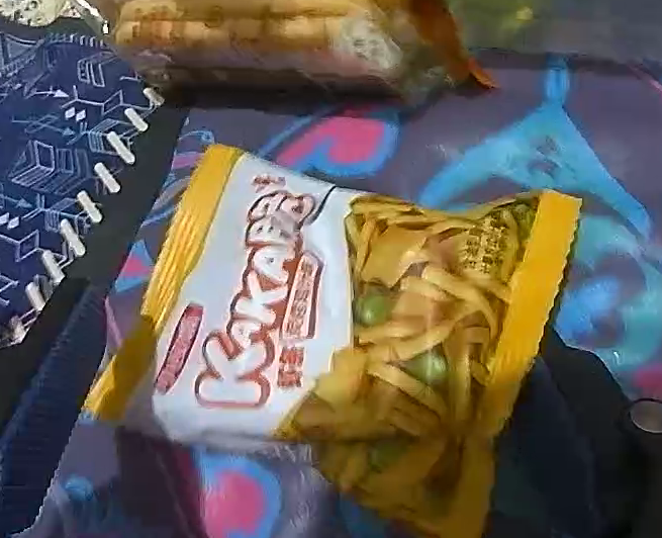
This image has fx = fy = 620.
larger camera distance the spot at pixel (361, 78) or the spot at pixel (152, 110): the spot at pixel (152, 110)
depth of the spot at pixel (478, 98): 5 inches
lens-to-biscuit pack at (264, 32) distance: 4 inches
the yellow noodle-snack packet at (345, 326) range from camera: 4 inches
